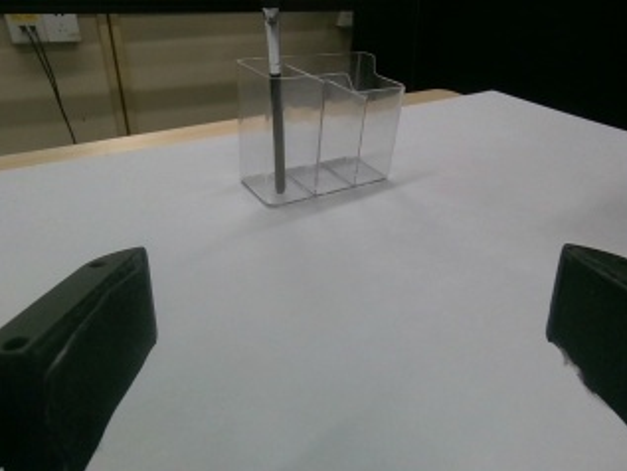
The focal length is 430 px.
Find the depth of the spot at (357,278).
(A) 0.27 meters
(B) 0.16 meters
(A)

How far does the spot at (475,367) sit from the spot at (137,80)?
(A) 0.61 meters
(B) 0.40 meters
(C) 0.94 meters
(D) 1.44 meters
(D)

Which of the spot at (309,339) and the spot at (489,238) is the camera farther from?
(A) the spot at (309,339)
(B) the spot at (489,238)
(B)

Of the spot at (285,392) and the spot at (68,202), which is a longer way from the camera?
(A) the spot at (285,392)
(B) the spot at (68,202)
(B)

What's the range from the camera to the spot at (475,367)?
(A) 0.22 meters
(B) 0.15 meters
(A)

